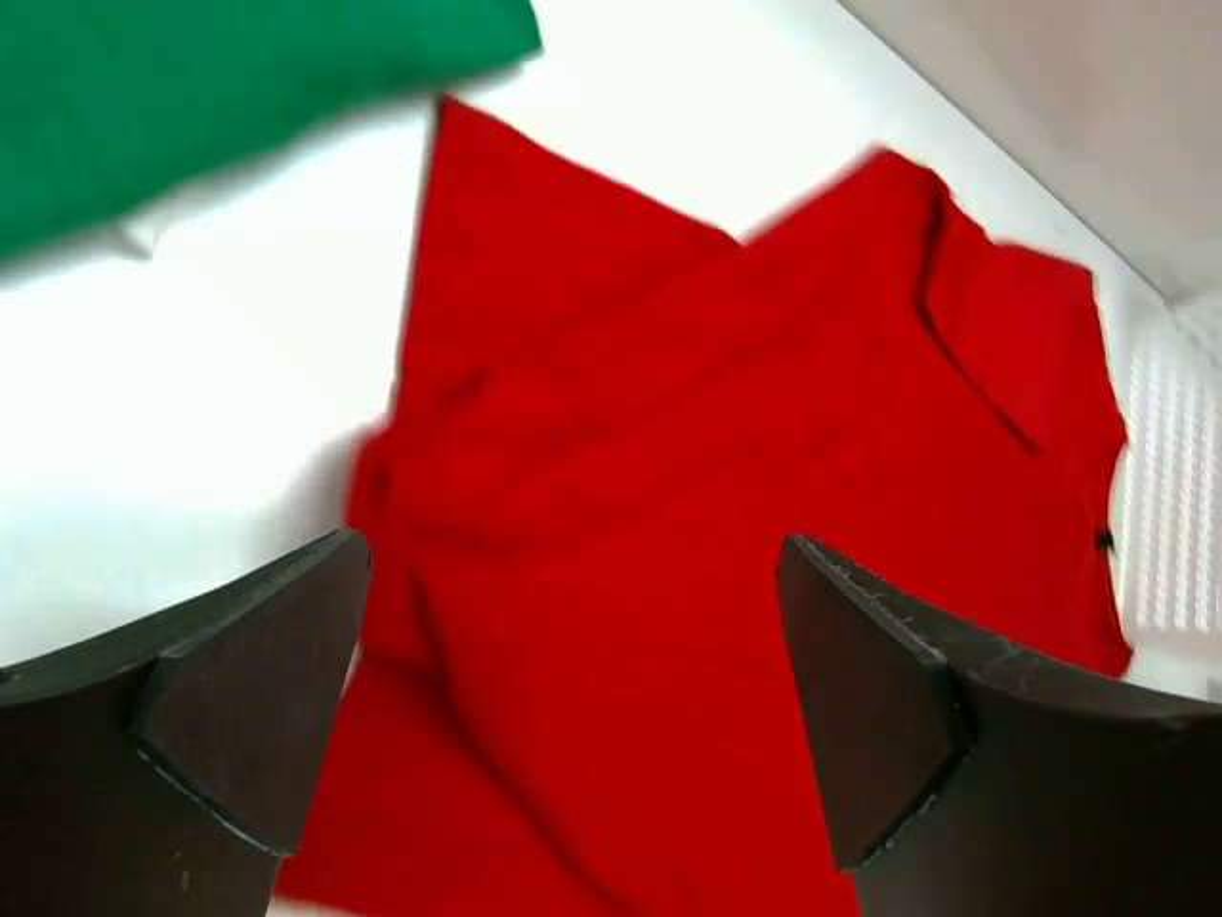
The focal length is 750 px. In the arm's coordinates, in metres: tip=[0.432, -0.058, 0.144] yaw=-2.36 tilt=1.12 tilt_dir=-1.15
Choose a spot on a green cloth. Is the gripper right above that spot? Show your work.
Green cloth: at (128, 96)
Going straight down, the gripper lands at: (359, 551)
Error right in the image ≈ -0.078 m
Error up in the image ≈ 0.116 m
Image right, in the arm's axes = (cos(yaw), sin(yaw)) = (cos(-2.36), sin(-2.36)) = (-0.710, -0.704)
Image up, in the arm's axes = (-sin(yaw), cos(yaw)) = (0.704, -0.710)
Move = error right * image right + error up * image up = -0.078 * (-0.710, -0.704) + 0.116 * (0.704, -0.710) = (0.137, -0.027) m
Goal = tip + move = (0.432, -0.058) + (0.137, -0.027) = (0.569, -0.085) m
Distance to move = sqrt(0.137^2 + (-0.027)^2) = 0.140 m
Lined up (within 0.02 m)? 0.140 >= 0.02, so no
